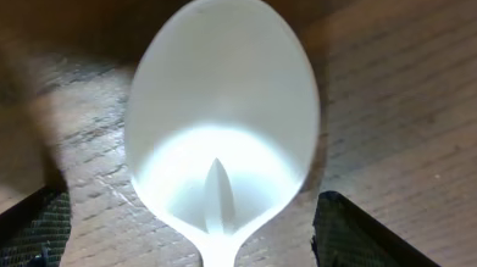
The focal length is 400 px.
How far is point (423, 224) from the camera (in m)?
0.108
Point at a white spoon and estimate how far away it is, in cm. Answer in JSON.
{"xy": [223, 117], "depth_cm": 7.9}
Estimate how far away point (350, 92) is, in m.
0.086
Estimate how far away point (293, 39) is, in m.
0.076
